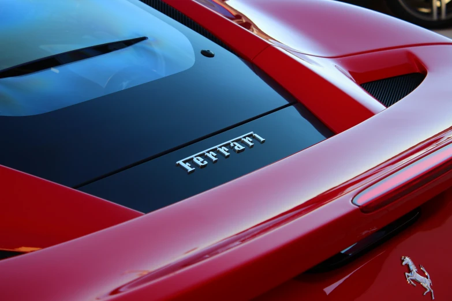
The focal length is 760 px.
The direct distance between the chrome ferrari badge at pixel (219, 150) and the prancing horse emblem at pixel (417, 275) works out to 0.41 metres.
The distance from the camera to the chrome ferrari badge at pixel (219, 150) is 1.38 metres.
Between the black mesh vent at pixel (393, 87) and the black trim strip at pixel (367, 243), the nearer to the camera turns out to be the black trim strip.
The straight-line distance between the black trim strip at pixel (367, 243) and the spot at (417, 68) is 0.61 metres.
The distance between the camera and the prancing horse emblem at pixel (417, 275) comes out to 1.31 metres.
The depth of the spot at (210, 121) is 1.45 metres.
Taking depth into account, the black mesh vent at pixel (393, 87) and the spot at (210, 121) are 0.52 metres apart.
